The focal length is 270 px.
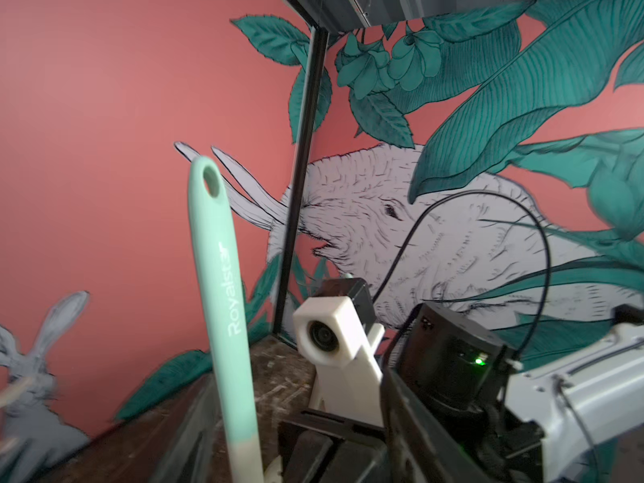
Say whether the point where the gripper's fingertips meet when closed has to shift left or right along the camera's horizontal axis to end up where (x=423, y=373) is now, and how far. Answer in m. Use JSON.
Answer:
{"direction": "right", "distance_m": 0.084}

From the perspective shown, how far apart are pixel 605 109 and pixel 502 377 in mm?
656

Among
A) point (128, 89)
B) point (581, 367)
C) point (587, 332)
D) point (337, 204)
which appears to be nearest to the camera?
point (581, 367)

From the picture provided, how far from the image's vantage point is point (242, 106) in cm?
66.4

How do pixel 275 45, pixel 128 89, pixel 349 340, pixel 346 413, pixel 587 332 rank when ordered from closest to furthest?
pixel 349 340
pixel 346 413
pixel 128 89
pixel 587 332
pixel 275 45

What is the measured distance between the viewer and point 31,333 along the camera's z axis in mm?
390

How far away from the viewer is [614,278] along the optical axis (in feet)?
1.988

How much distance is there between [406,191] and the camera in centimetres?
77.1

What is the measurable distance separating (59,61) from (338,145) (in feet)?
2.168

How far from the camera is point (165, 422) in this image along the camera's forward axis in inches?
2.72

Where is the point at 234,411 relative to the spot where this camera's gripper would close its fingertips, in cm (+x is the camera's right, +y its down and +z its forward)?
(-2.4, 1.2, 0.5)

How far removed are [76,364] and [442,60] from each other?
1005mm

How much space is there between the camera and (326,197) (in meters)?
0.890

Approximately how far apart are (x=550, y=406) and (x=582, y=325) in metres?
0.518

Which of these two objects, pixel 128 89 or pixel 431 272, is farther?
pixel 431 272

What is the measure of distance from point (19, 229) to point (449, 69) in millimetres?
908

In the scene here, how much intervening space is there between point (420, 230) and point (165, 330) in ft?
2.261

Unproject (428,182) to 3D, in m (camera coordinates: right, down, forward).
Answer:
(0.276, -0.146, 0.741)

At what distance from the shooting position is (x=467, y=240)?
2.349ft

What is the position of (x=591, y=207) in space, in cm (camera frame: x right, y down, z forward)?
(54.4, -6.5, 60.7)

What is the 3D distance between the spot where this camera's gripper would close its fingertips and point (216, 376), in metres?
0.031

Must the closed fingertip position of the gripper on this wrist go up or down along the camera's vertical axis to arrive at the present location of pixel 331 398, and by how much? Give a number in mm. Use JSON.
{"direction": "down", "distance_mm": 48}

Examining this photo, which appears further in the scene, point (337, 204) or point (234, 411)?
point (337, 204)

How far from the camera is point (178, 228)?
0.582 metres

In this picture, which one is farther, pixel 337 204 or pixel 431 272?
pixel 337 204

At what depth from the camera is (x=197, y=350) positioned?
71.1cm

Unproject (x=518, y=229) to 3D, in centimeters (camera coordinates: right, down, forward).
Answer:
(44.3, -2.7, 66.6)
